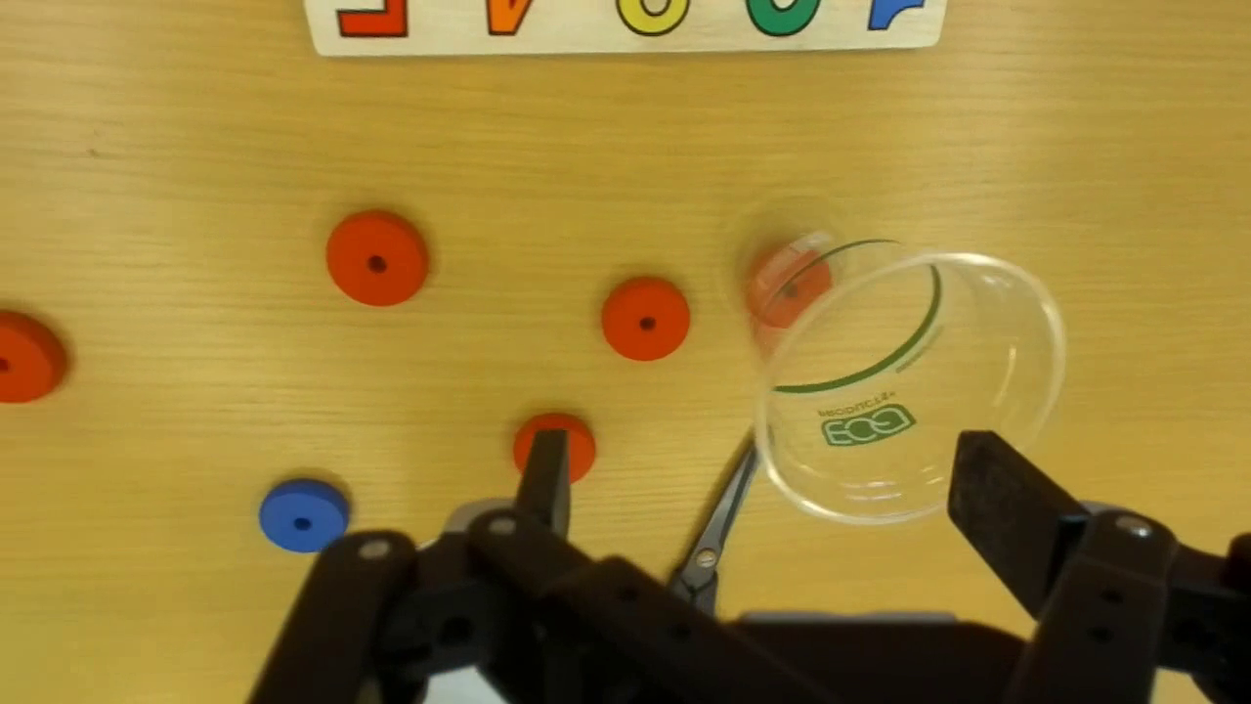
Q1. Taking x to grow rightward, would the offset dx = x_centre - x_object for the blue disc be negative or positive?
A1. positive

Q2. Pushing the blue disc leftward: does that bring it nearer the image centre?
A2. no

